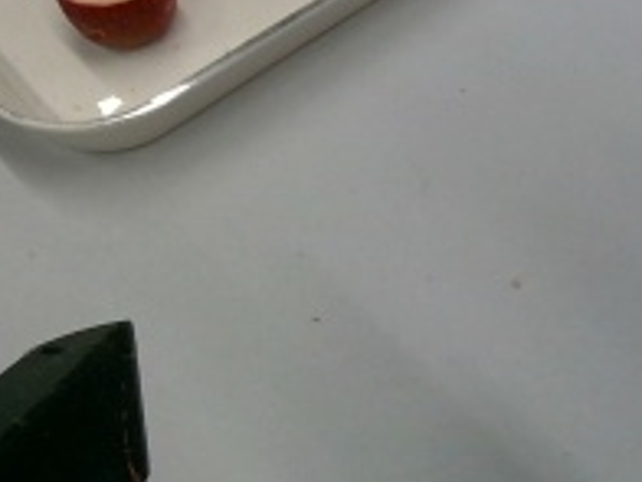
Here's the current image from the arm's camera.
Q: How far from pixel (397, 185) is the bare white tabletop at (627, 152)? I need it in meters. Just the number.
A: 0.060
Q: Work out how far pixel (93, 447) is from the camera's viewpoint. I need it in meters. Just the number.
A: 0.080
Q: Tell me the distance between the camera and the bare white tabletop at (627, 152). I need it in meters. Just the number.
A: 0.177
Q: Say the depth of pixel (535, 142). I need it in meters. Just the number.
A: 0.179
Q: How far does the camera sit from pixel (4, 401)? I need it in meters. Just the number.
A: 0.074
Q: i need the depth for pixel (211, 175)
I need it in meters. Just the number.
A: 0.180
